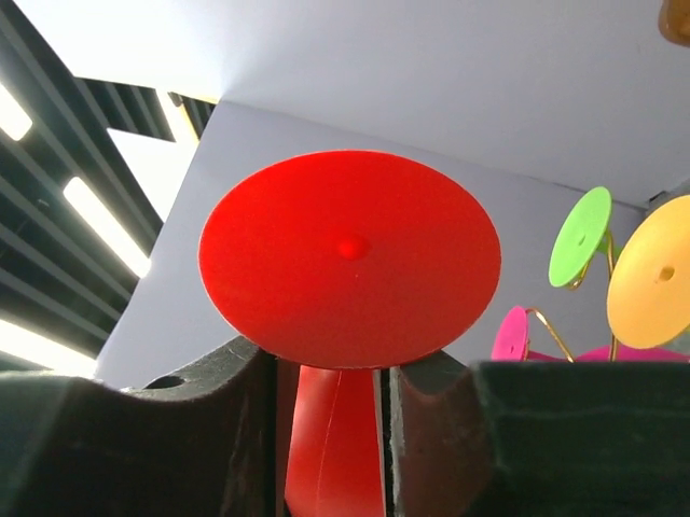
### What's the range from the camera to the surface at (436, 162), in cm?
85.2 cm

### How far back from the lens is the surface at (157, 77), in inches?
33.8 in

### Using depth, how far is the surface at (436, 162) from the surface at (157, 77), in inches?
23.4 in

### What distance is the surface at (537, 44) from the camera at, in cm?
59.0 cm

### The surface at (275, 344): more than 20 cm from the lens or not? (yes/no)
no

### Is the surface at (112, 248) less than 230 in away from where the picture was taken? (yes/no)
yes

